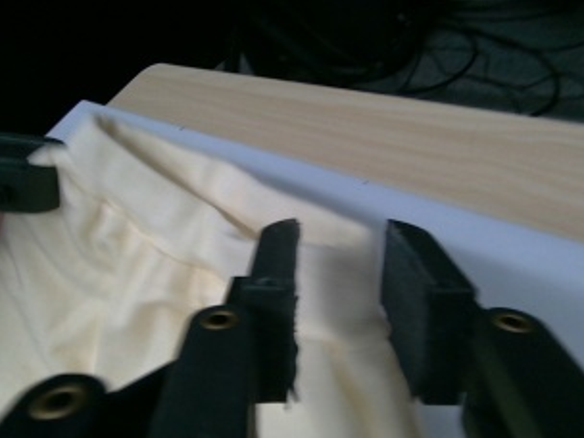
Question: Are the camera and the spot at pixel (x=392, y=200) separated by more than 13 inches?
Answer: Nope

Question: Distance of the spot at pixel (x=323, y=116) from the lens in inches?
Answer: 14.0 inches

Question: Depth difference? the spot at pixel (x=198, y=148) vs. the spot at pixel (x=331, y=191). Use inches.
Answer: 3.4 inches

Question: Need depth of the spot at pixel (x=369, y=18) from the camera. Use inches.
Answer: 48.2 inches

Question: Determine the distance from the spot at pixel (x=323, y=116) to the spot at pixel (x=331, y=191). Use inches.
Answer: 4.2 inches

